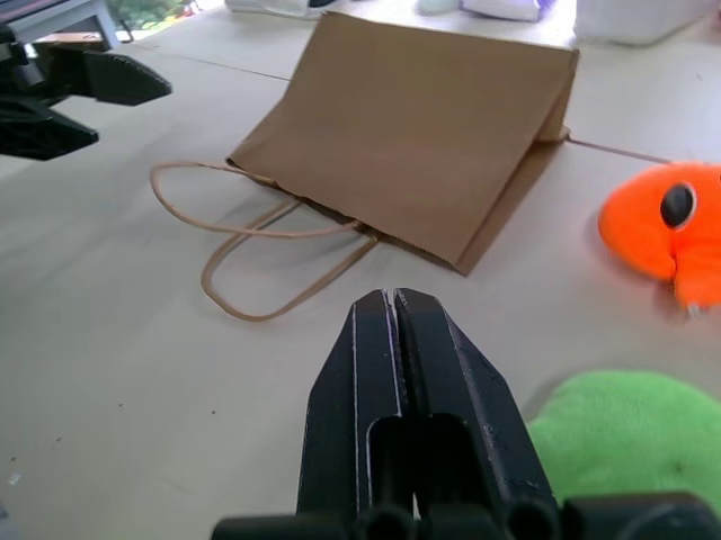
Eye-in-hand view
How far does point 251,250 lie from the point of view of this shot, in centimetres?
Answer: 28.7
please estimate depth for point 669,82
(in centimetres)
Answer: 35.7
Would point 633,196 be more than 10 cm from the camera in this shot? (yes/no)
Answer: yes
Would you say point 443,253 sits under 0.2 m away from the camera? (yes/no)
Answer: no
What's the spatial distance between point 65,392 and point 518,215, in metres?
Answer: 0.279
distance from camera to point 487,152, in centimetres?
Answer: 25.8
